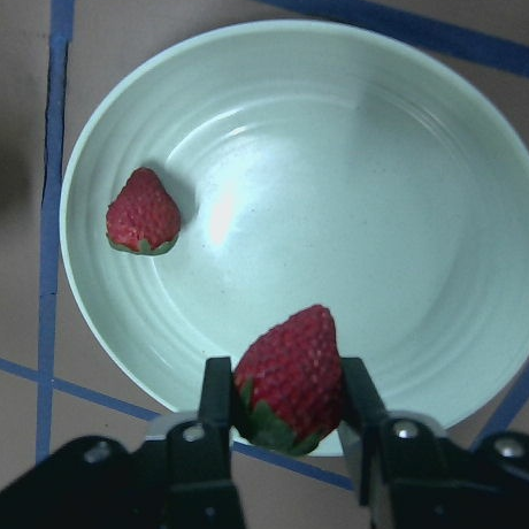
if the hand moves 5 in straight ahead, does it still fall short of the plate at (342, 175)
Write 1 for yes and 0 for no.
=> 0
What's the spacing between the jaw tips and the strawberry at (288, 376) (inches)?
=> 1.2
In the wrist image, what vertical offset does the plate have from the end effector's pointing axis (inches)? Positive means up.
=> +2.3
